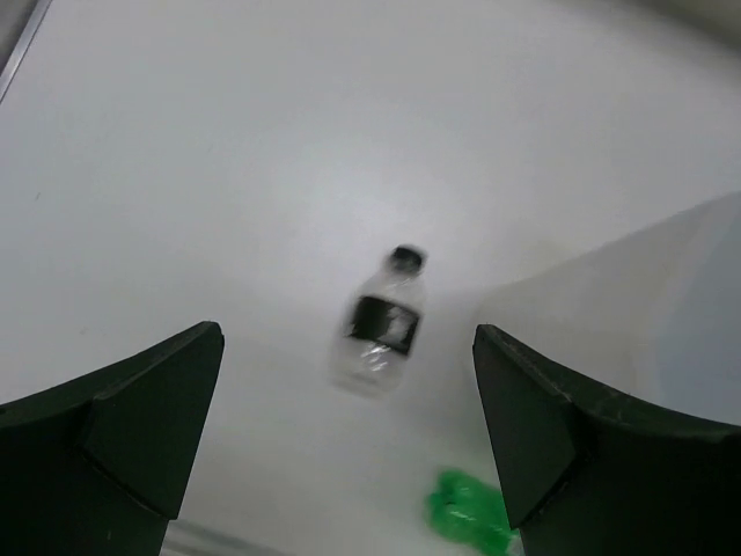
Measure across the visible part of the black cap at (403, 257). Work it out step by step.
Actual span ≈ 3.6 cm
Edge pixels: (391, 253), (423, 264)
Apparent span = √((423 - 391)² + (264 - 253)²) = 34 px
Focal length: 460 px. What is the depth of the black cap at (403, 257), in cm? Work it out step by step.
Depth = focal length · actual span / apparent span = 460 · 3.6 / 34 = 48.7 cm
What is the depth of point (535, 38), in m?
0.542
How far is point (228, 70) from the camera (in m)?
0.479
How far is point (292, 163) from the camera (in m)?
0.479
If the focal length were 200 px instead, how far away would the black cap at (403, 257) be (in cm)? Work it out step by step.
Depth = focal length · actual span / apparent span = 200 · 3.6 / 34 = 21.2 cm
